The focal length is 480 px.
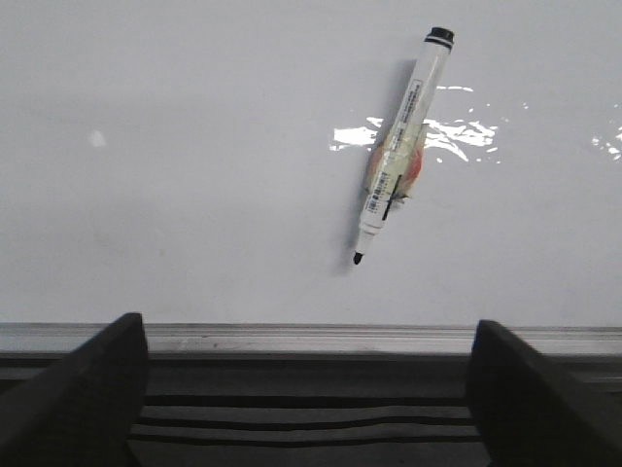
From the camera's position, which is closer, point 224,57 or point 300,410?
point 224,57

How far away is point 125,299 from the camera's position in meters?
0.300

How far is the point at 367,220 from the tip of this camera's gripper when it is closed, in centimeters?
16.3

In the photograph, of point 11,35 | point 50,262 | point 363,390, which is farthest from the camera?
point 363,390

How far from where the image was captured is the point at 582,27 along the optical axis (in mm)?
282

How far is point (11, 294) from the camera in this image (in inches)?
11.68

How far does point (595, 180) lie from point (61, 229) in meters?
0.327

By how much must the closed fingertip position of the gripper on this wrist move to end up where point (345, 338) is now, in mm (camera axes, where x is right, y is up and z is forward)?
(22, -46, 191)

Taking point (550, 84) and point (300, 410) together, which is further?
point (300, 410)

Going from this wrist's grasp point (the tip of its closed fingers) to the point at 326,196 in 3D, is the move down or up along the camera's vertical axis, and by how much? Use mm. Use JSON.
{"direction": "up", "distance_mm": 44}

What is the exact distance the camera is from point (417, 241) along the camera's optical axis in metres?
0.301

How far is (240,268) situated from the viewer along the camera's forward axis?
11.79 inches

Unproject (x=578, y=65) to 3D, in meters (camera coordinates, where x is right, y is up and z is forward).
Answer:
(0.158, 0.087, 0.285)

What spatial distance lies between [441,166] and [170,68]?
0.171 meters

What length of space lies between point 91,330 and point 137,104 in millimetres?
142

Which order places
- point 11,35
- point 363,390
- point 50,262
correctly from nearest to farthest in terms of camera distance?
point 11,35 < point 50,262 < point 363,390

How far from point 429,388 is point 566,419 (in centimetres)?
35.9

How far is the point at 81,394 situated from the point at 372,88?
0.784ft

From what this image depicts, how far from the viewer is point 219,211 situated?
11.53 inches

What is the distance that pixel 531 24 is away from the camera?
0.920ft

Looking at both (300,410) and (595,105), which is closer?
(595,105)

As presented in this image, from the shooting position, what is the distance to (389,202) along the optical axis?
0.271 meters

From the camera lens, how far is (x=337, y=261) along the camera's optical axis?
0.301 metres

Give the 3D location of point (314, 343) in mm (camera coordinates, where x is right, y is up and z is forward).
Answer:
(2, -83, 306)

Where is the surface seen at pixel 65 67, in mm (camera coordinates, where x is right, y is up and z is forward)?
(-140, 83, 275)

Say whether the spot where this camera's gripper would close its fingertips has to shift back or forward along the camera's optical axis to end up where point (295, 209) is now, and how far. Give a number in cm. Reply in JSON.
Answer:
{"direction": "forward", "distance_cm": 17.8}

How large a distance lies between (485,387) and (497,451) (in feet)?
0.042
